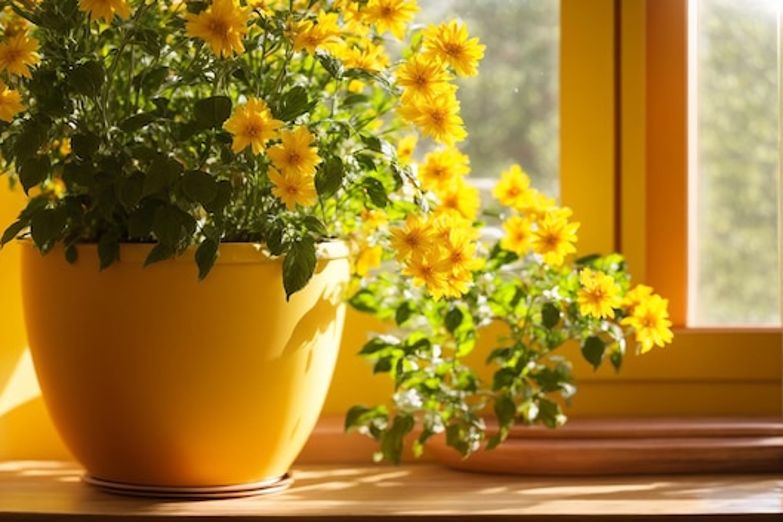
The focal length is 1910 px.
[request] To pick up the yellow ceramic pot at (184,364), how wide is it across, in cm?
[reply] Roughly 23 cm.
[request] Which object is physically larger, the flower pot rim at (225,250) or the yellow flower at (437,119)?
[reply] The flower pot rim.
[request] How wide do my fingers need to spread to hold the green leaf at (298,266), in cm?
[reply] Roughly 2 cm.
